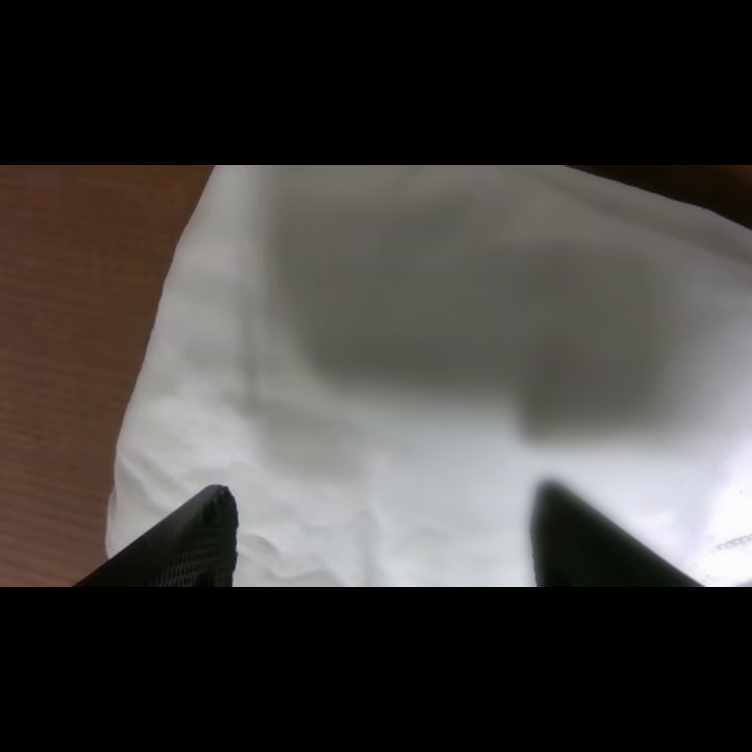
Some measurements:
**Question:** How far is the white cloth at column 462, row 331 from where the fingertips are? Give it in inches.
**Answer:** approximately 2.2in

